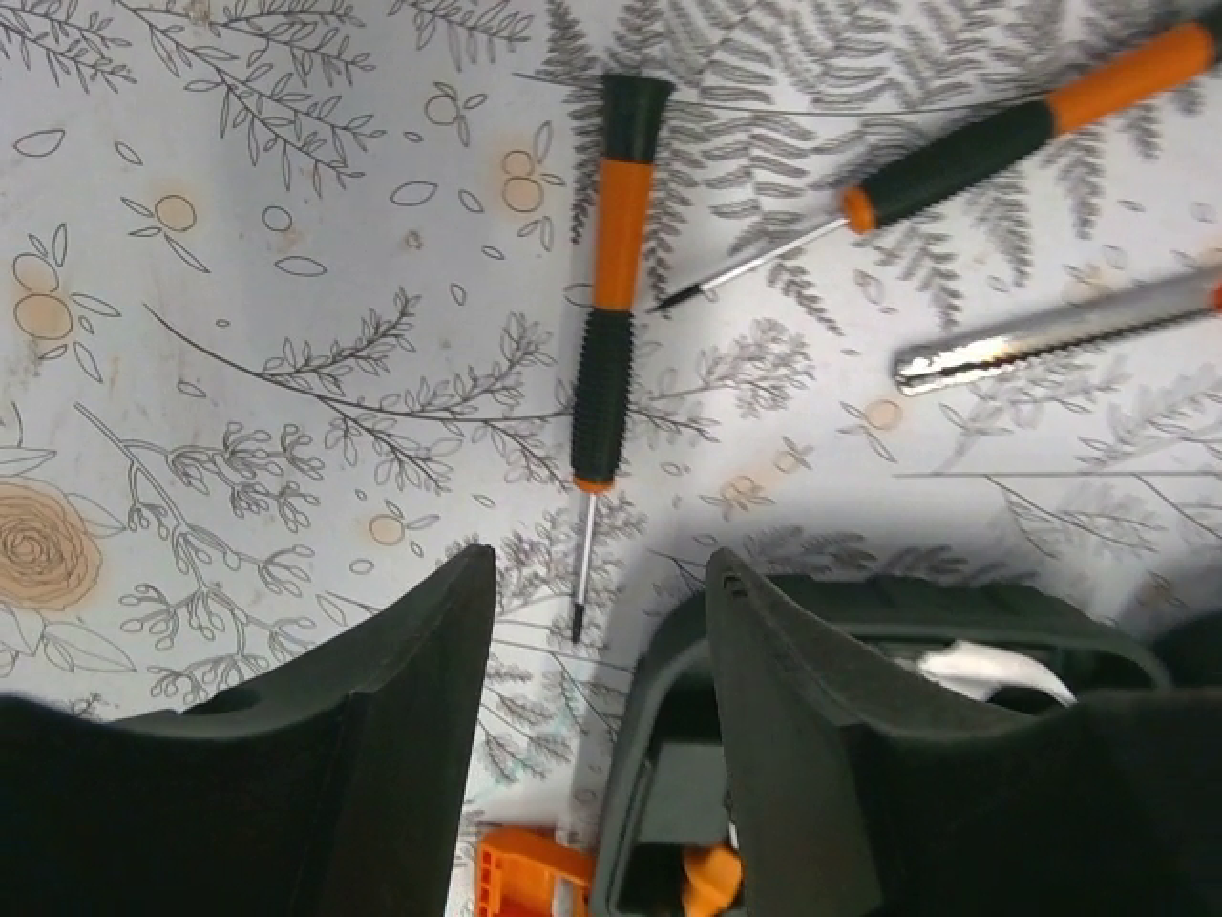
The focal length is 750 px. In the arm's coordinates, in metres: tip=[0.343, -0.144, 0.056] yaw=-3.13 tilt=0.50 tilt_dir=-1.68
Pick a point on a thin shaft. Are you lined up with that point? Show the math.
Thin shaft: pixel (592, 497)
Spot straight below the gripper: (589, 487)
Error right in the image ≈ 0.001 m
Error up in the image ≈ -0.006 m
Image right, in the arm's axes = (cos(yaw), sin(yaw)) = (cos(-3.13), sin(-3.13)) = (-1.000, -0.012)
Image up, in the arm's axes = (-sin(yaw), cos(yaw)) = (0.012, -1.000)
Move = error right × image right + error up × image up = 0.001 × (-1.000, -0.012) + (-0.006) × (0.012, -1.000) = (-0.001, 0.006) m
Target = tip + move = (0.343, -0.144) + (-0.001, 0.006) = (0.342, -0.138) m
Distance to move = √((-0.001)² + 0.006²) = 0.006 m
Lined up (within 0.02 m)? 0.006 < 0.02, so yes
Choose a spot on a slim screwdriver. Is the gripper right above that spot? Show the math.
Slim screwdriver: pixel (990, 144)
Spot straight below the gripper: (589, 487)
Error right in the image ≈ 0.087 m
Error up in the image ≈ 0.078 m
Image right, in the arm's axes = (cos(yaw), sin(yaw)) = (cos(-3.13), sin(-3.13)) = (-1.000, -0.012)
Image up, in the arm's axes = (-sin(yaw), cos(yaw)) = (0.012, -1.000)
Move = error right × image right + error up × image up = 0.087 × (-1.000, -0.012) + 0.078 × (0.012, -1.000) = (-0.086, -0.079) m
Target = tip + move = (0.343, -0.144) + (-0.086, -0.079) = (0.257, -0.223) m
Distance to move = √((-0.086)² + (-0.079)²) = 0.117 m
Lined up (within 0.02 m)? 0.117 ≥ 0.02, so no
